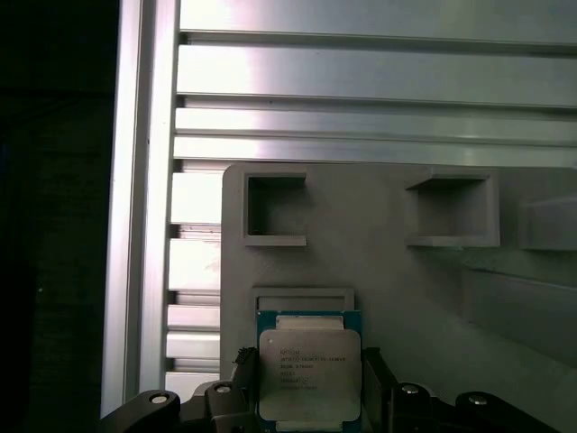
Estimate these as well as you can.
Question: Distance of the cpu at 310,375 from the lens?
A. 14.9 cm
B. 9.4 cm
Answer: A

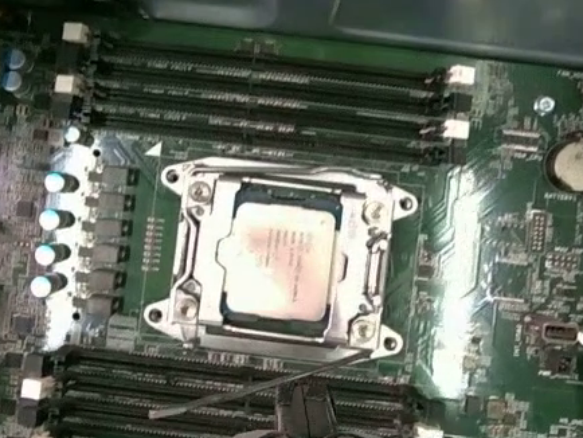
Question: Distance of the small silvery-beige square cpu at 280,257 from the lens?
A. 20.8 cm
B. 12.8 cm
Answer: A

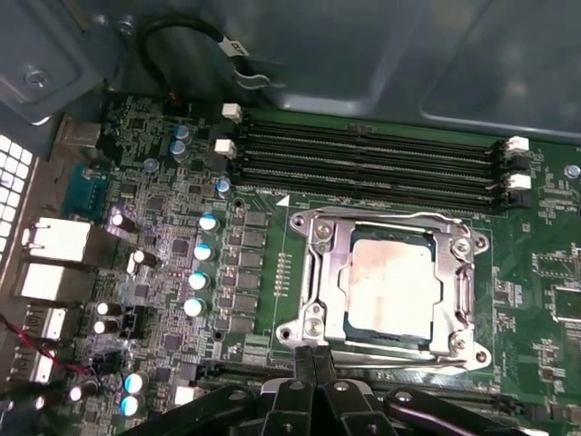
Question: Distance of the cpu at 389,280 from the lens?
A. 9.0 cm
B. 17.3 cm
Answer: B

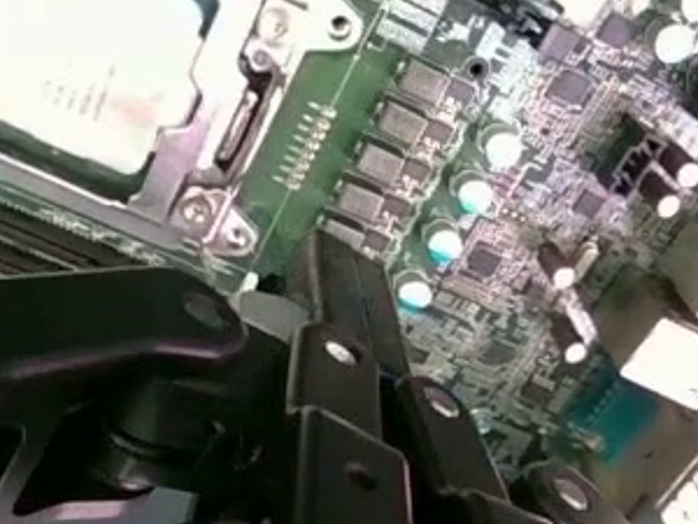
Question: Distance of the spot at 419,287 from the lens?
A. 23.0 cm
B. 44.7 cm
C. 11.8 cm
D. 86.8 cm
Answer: A

